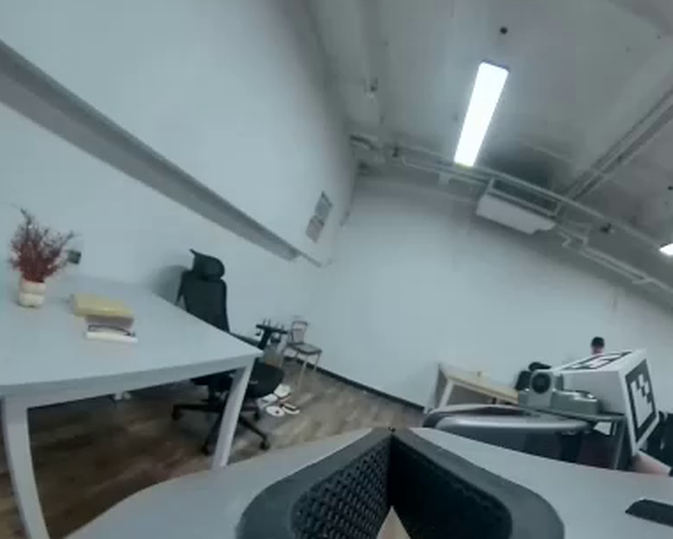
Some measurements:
Measured from the camera, pixel (516, 140) is 2.32 meters away.
The z-distance from the camera to pixel (306, 311) is 3.80 meters.
The actual distance between pixel (301, 269) and pixel (198, 108) is close to 2.34 meters.
The camera sees pixel (175, 296) at a depth of 1.85 meters.
The range from the camera to pixel (470, 341) is 3.11 meters.
Between pixel (470, 341) and pixel (175, 296), the distance is 3.28 meters.
